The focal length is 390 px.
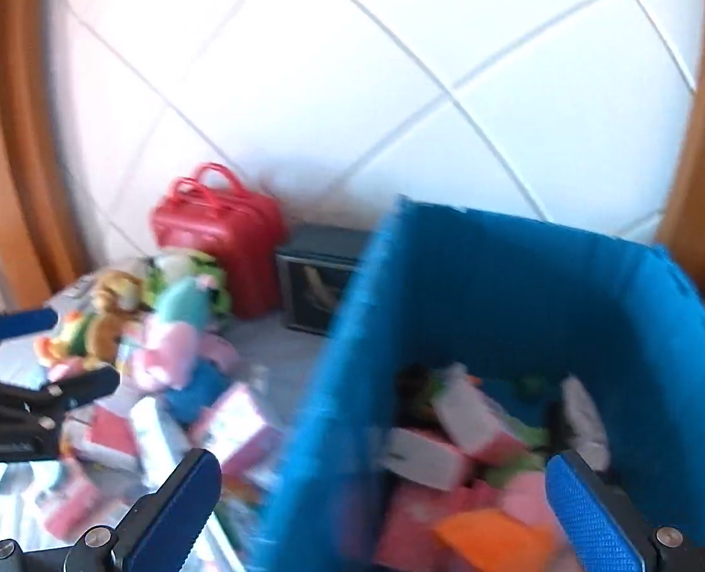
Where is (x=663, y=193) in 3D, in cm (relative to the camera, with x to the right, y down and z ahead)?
(60.2, -20.8, 58.8)

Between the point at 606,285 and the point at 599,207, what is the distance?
0.235m

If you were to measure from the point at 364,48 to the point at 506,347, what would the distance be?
579 millimetres

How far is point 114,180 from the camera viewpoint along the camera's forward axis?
0.898 metres

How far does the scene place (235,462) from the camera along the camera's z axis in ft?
1.553

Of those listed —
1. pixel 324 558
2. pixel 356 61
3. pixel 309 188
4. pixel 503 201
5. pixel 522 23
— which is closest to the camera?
pixel 324 558

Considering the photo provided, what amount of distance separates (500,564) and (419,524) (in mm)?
128

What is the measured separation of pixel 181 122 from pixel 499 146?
668 mm

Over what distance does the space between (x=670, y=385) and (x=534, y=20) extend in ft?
1.991

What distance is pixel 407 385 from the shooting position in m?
0.473

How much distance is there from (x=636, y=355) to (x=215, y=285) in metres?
0.633

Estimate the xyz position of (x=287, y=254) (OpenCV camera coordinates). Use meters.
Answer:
(-0.111, -0.056, 0.669)

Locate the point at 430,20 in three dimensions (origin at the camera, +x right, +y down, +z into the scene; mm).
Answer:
(123, -468, 565)

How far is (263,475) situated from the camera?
478 mm

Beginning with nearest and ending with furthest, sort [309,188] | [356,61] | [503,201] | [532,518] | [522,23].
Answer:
[532,518] < [522,23] < [356,61] < [503,201] < [309,188]

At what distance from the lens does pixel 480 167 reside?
0.688 m

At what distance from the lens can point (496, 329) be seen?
58.6 centimetres

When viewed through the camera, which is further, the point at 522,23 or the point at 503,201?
the point at 503,201

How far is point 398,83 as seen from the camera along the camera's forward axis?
2.110 feet

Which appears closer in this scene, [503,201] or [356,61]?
[356,61]

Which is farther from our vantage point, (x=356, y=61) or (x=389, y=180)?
(x=389, y=180)

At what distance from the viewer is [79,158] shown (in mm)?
880

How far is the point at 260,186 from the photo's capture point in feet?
2.697
